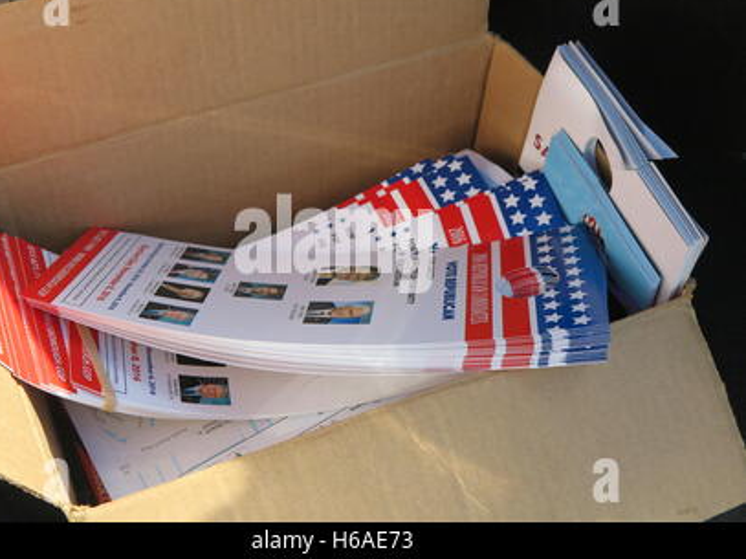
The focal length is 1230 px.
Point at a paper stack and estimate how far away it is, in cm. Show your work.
Location: (624, 165)
Edge pixels: (554, 55), (686, 279)
Apparent span = sqrt((686 - 554)^2 + (279 - 55)^2) = 260 px
Real span ≈ 13.5 cm
Distance from the camera = focal length * real span / apparent span = 1230 * 13.5 / 260 = 63.9 cm
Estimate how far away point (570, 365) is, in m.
0.589
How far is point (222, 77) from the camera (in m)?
0.708
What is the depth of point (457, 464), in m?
0.577
